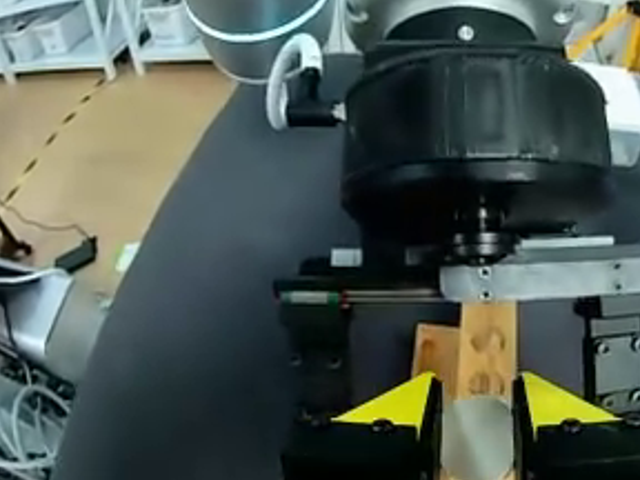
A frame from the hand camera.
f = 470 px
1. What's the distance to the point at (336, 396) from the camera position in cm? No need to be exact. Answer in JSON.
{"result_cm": 16}
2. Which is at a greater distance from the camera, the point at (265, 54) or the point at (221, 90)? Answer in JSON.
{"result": "point at (221, 90)"}
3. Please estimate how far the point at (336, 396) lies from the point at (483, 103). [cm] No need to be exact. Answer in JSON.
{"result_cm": 11}
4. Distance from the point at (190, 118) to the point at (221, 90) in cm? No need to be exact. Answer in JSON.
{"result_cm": 22}
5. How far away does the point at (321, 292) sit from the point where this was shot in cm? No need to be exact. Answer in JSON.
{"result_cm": 16}
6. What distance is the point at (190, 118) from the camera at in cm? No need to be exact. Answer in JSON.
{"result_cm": 199}
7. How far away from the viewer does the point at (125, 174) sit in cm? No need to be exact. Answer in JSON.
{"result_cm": 183}
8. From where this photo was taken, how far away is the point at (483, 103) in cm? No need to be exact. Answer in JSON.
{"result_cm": 8}
